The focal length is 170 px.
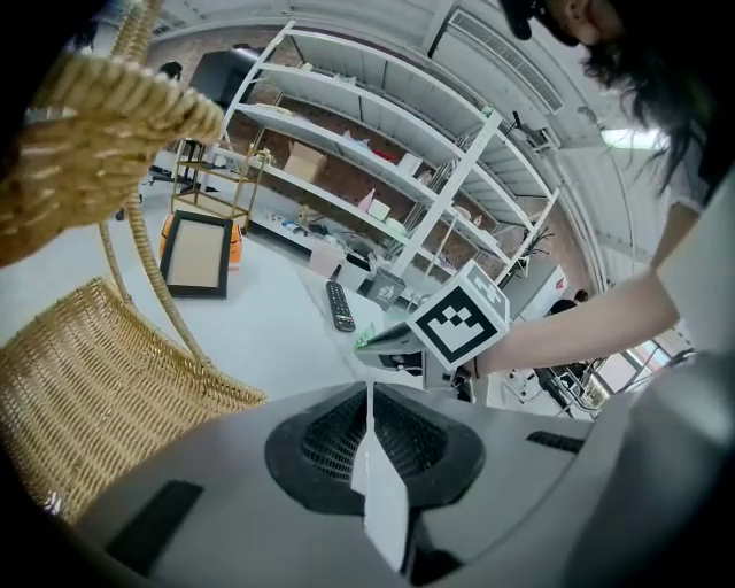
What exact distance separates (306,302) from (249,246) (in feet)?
0.77

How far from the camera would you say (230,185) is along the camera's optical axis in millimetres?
1486

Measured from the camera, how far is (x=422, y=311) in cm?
14.6

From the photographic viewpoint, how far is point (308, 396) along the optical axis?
77 millimetres

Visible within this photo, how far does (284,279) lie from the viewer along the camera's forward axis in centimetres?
36.7

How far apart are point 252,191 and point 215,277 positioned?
83.86 inches

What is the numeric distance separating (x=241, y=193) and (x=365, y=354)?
7.879 feet

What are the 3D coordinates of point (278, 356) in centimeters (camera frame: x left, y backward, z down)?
(13.1, -22.2, 8.4)

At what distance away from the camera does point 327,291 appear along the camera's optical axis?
1.302 feet

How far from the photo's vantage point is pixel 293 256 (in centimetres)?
140.9

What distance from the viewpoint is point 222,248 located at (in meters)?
0.24

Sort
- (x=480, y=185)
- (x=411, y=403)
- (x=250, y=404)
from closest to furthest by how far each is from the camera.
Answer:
(x=411, y=403) < (x=250, y=404) < (x=480, y=185)

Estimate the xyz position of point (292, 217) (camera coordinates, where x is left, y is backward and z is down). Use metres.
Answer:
(0.889, -1.763, -0.906)

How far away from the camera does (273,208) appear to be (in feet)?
5.56

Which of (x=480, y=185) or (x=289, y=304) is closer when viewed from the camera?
(x=289, y=304)

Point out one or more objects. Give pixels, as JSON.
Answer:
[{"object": "wicker basket", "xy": [93, 380]}]

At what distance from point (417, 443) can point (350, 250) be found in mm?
1648

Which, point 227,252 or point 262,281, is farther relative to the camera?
point 262,281
